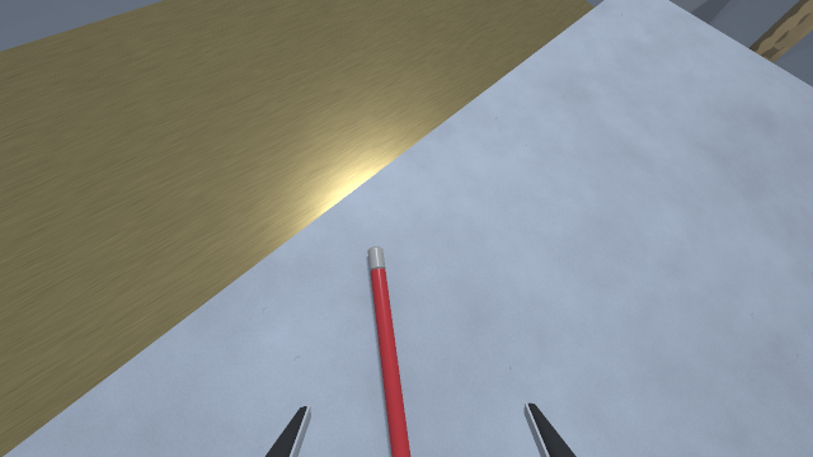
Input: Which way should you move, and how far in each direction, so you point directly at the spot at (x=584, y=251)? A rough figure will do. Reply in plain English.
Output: You'd go 96 millimeters right and 15 millimeters up.
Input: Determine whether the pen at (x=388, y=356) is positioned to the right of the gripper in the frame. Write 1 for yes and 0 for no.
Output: 0
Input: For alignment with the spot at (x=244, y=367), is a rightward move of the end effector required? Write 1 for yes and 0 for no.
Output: 0
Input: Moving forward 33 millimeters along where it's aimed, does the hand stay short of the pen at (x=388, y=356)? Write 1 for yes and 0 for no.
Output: 1
